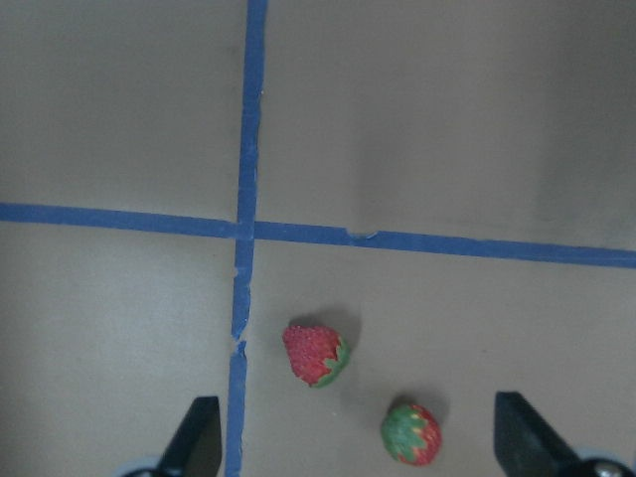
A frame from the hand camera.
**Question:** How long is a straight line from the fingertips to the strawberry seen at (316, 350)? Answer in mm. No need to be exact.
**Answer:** 75mm

